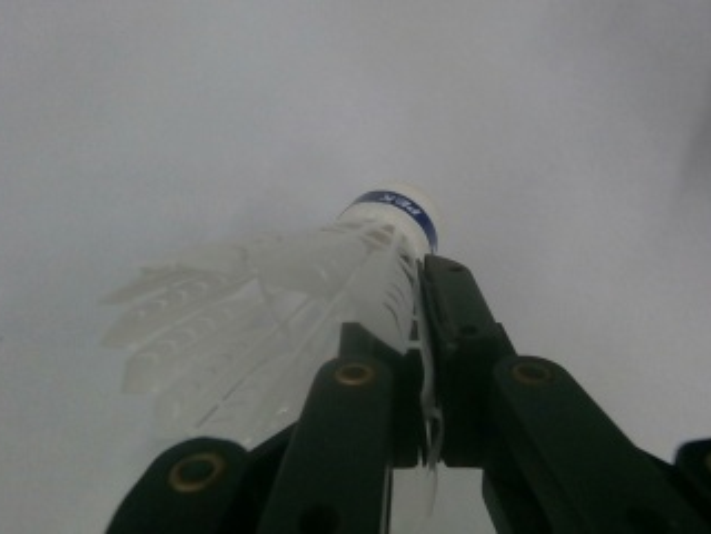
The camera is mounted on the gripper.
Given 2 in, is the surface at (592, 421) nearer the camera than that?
no

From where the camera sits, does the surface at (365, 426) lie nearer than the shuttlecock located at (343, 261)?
yes

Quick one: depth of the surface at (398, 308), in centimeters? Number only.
9.9

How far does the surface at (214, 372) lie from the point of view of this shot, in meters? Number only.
0.124

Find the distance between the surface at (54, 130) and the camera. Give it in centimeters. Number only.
14.2

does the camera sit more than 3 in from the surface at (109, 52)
yes

